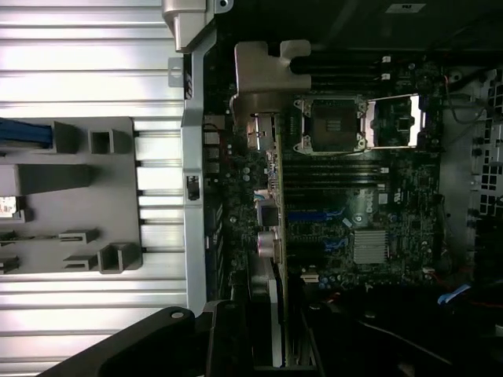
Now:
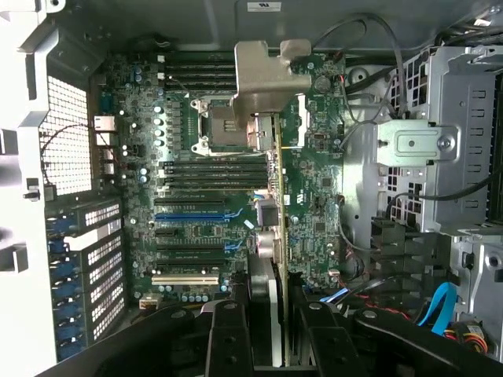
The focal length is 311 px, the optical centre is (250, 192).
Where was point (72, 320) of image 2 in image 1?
hidden
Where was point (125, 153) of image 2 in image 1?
[230, 152]
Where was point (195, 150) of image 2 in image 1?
[297, 149]
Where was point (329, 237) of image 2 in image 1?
[424, 235]
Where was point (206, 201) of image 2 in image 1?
[305, 200]
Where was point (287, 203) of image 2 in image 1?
[384, 201]
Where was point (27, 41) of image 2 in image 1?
[192, 41]
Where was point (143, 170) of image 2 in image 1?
[246, 169]
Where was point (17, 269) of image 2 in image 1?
[122, 267]
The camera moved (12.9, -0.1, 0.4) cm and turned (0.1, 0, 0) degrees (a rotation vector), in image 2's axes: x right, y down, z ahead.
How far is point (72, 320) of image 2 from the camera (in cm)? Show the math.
In image 1: hidden, so can't triangulate
Depth ≈ 29.7 cm
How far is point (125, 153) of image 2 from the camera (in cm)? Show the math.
In image 1: (230, 152)
Lens distortion: small
Without the rotation = (230, 152) rotated by (-0.1, 0, 0) degrees = (230, 153)
Parallax in x = 230 − 125 = 105 px
Pixels from centre = 230 − 250 = -20 px
Depth = (focal length × move right − pixels from centre × move ahead) ÷ parallax = (311 × 12.9 − (-20) × 0.4) ÷ 105 = (4011.9 − (-8)) ÷ 105 = 4019.9 ÷ 105 = 38.3 cm
